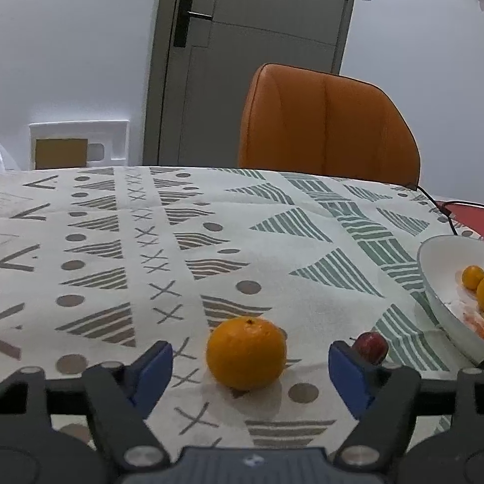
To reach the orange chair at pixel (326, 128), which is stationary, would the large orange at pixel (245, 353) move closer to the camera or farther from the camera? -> farther
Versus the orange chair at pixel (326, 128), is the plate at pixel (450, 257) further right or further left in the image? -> right
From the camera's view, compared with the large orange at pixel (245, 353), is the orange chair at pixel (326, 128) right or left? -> right
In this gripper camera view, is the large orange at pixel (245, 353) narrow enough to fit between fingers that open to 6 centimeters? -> Yep
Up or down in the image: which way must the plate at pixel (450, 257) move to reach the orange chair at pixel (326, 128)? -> up
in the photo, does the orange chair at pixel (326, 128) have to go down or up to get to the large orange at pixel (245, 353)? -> down
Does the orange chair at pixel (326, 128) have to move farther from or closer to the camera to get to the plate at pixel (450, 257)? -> closer
